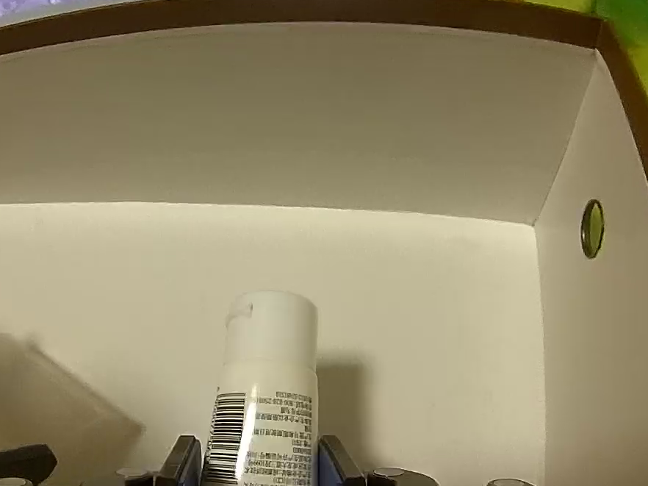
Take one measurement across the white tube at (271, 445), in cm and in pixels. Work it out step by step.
Actual span: about 2.7 cm
Edge pixels: (206, 445), (315, 445)
Apparent span = 315 - 206 = 109 px
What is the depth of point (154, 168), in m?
0.243
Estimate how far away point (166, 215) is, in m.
0.265
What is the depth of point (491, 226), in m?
0.234
